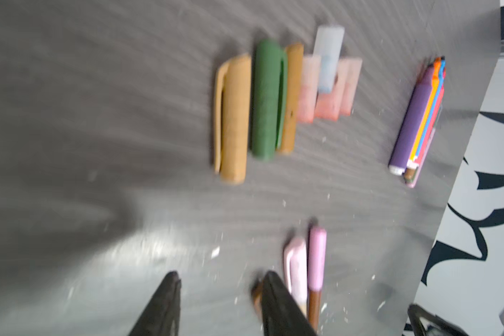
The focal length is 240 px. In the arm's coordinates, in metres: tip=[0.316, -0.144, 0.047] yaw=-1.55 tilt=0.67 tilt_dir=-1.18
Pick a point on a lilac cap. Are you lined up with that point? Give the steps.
Lilac cap: pixel (318, 235)
Where the gripper would land, going straight down: (175, 241)
Error right in the picture ≈ 0.121 m
Error up in the picture ≈ -0.037 m (measured parallel to the ground, though from here the point appears above the landing spot)
Picture right, in the arm's axes = (cos(yaw), sin(yaw)) = (cos(-1.55), sin(-1.55)) = (0.021, -1.000)
Picture up, in the arm's axes = (-sin(yaw), cos(yaw)) = (1.000, 0.021)
Move = error right · picture right + error up · picture up = 0.121 · (0.021, -1.000) + (-0.037) · (1.000, 0.021) = (-0.034, -0.122) m
Target = tip + move = (0.316, -0.144) + (-0.034, -0.122) = (0.282, -0.266) m
Distance to move = √((-0.034)² + (-0.122)²) = 0.127 m
Lined up (within 0.02 m)? 0.127 ≥ 0.02, so no
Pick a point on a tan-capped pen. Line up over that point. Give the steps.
Tan-capped pen: pixel (233, 76)
Where the gripper would land, going straight down: (175, 241)
Error right in the picture ≈ 0.027 m
Error up in the picture ≈ 0.076 m
Picture right, in the arm's axes = (cos(yaw), sin(yaw)) = (cos(-1.55), sin(-1.55)) = (0.021, -1.000)
Picture up, in the arm's axes = (-sin(yaw), cos(yaw)) = (1.000, 0.021)
Move = error right · picture right + error up · picture up = 0.027 · (0.021, -1.000) + 0.076 · (1.000, 0.021) = (0.077, -0.025) m
Target = tip + move = (0.316, -0.144) + (0.077, -0.025) = (0.393, -0.169) m
Distance to move = √(0.077² + (-0.025)²) = 0.081 m
Already lined up (within 0.02 m)? 0.081 ≥ 0.02, so no
